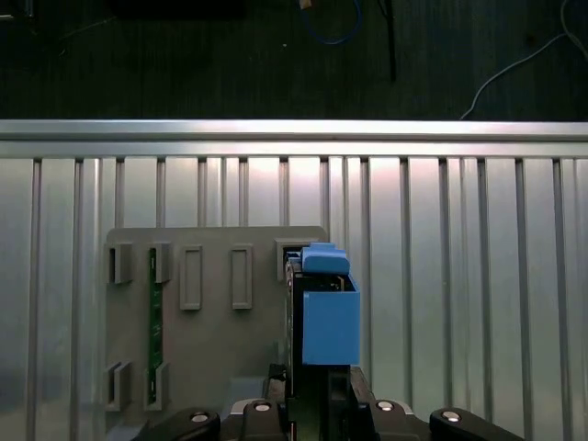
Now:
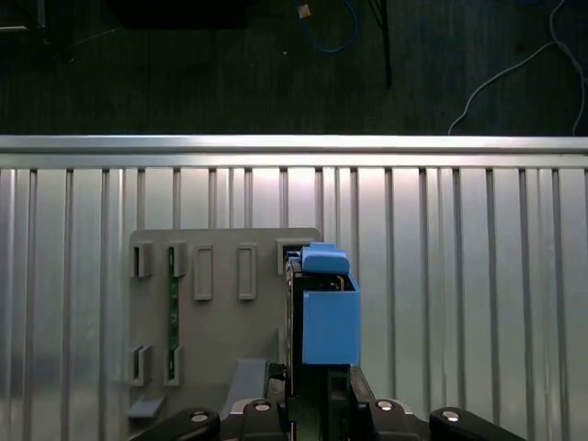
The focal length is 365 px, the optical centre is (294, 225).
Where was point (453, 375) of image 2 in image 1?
[478, 395]
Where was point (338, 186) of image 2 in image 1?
[346, 178]
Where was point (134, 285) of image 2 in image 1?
[111, 292]
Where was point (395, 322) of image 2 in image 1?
[412, 334]
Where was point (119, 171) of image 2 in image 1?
[95, 161]
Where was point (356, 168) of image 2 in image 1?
[366, 158]
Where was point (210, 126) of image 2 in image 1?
hidden
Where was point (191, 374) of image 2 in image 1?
[177, 395]
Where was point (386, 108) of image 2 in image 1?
[390, 103]
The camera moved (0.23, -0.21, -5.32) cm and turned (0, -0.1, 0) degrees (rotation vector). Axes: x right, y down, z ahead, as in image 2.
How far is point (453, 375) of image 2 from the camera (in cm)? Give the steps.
Match in image 1: (478, 395)
Lens distortion: small
With the camera's turn undone = (478, 395) rotated by (0, 0.1, 0) degrees = (479, 395)
Shift in x = 479 - 453 = 26 px
Pixels from centre = 479 - 294 = 185 px
Depth = (focal length * move right - pixels from centre * move ahead) / shift = (365 * 0.23 - 185 * (-5.32)) / 26 = (83.95 - (-984.2)) / 26 = 1068.15 / 26 = 41.1 cm
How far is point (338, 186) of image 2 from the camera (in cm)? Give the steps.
Match in image 1: (346, 178)
Lens distortion: small
With the camera's turn undone = (346, 178) rotated by (0, 0.1, 0) degrees = (347, 178)
Shift in x = 347 - 338 = 9 px, too small to triangulate
Depth by eye ≈ 41.1 cm
